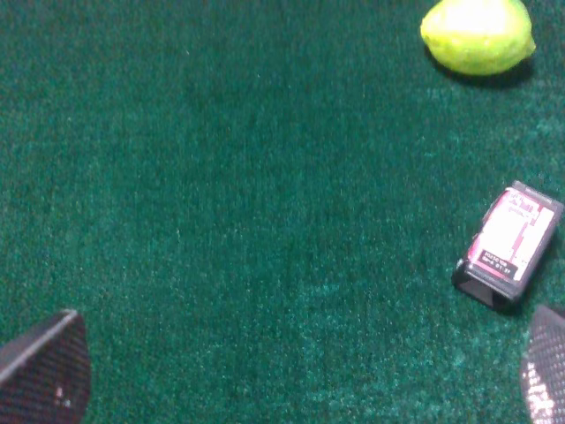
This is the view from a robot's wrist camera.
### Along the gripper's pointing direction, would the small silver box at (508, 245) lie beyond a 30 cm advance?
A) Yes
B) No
B)

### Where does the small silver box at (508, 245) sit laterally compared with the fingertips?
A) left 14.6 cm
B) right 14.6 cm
B)

